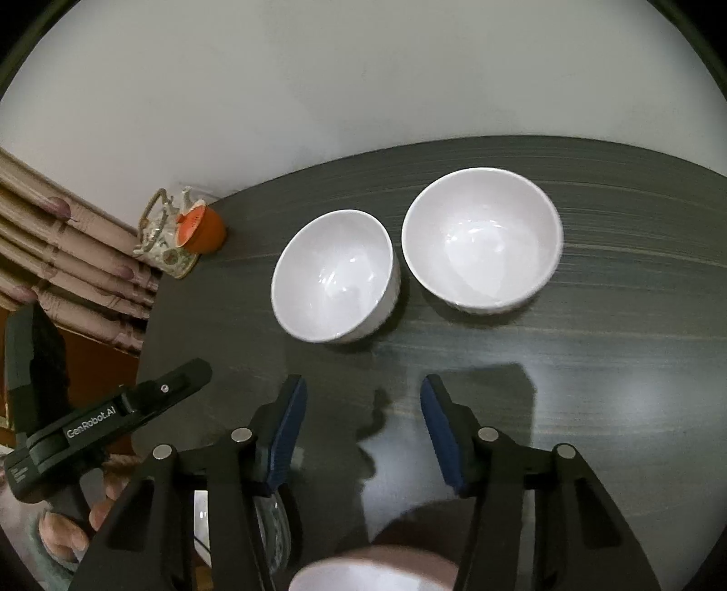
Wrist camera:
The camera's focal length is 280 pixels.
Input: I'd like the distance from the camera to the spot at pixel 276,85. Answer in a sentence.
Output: Measured from the camera, the spot at pixel 276,85 is 23.6 centimetres away.
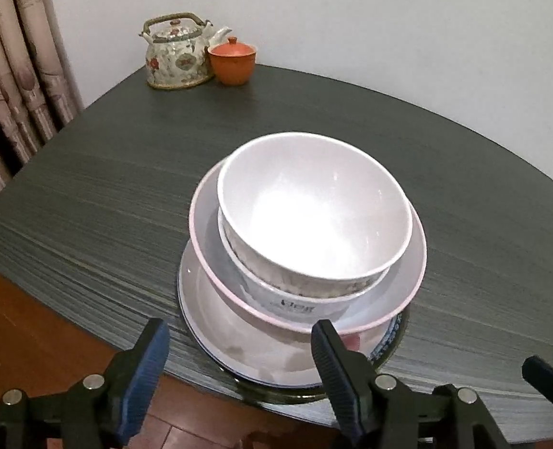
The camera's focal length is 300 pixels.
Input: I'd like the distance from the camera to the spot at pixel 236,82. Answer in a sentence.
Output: Measured from the camera, the spot at pixel 236,82 is 48.0 centimetres away.
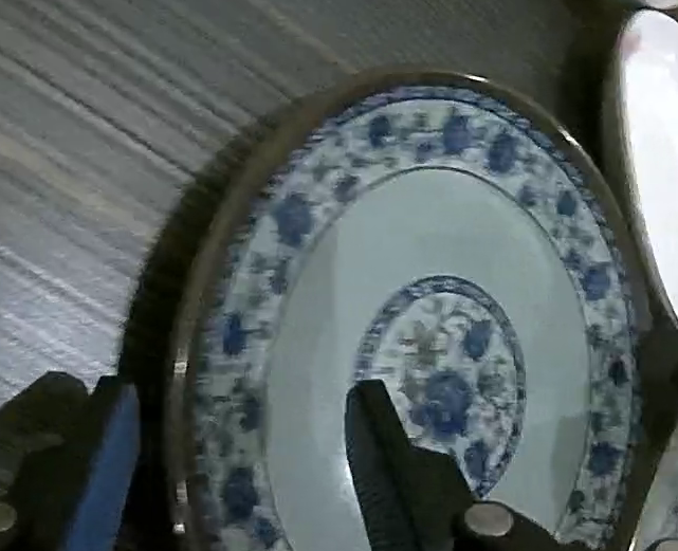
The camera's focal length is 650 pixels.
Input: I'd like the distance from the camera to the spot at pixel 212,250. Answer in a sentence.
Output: Measured from the camera, the spot at pixel 212,250 is 13.2 centimetres away.
